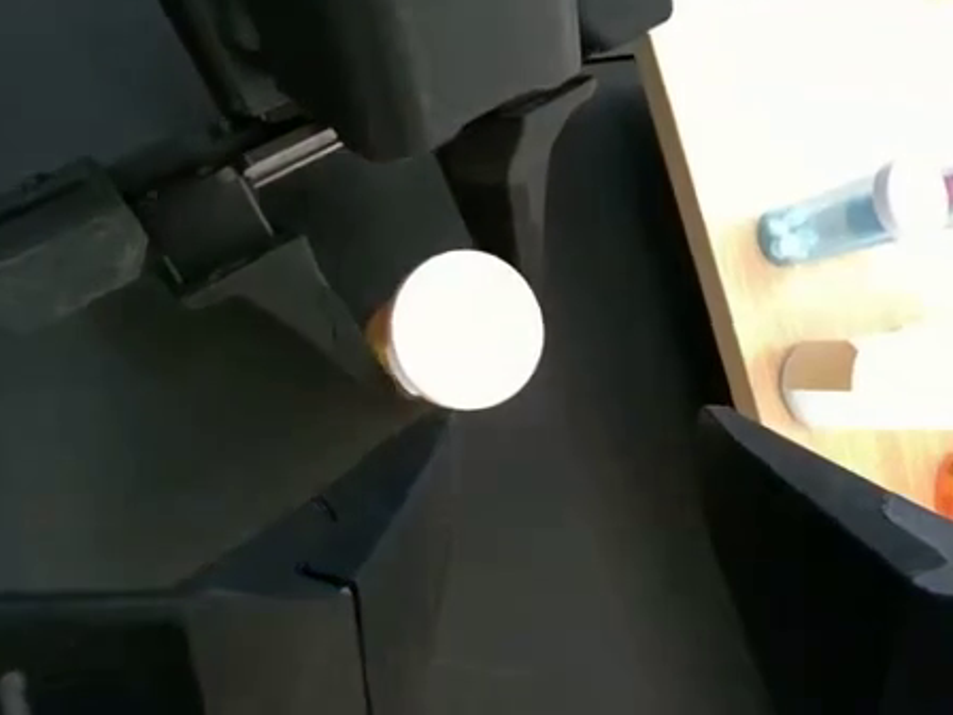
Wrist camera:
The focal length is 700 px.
Distance of the white cap at x=464, y=330 from the gripper fingertips? [cm] 9.0 cm
